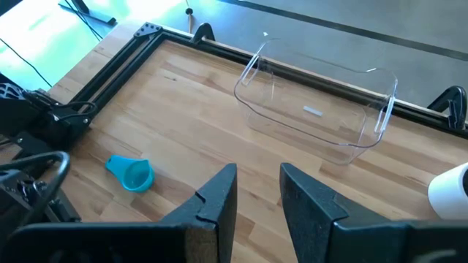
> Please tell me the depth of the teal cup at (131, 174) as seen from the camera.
Approximately 47.2 cm
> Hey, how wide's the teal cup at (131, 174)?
Approximately 6.2 cm
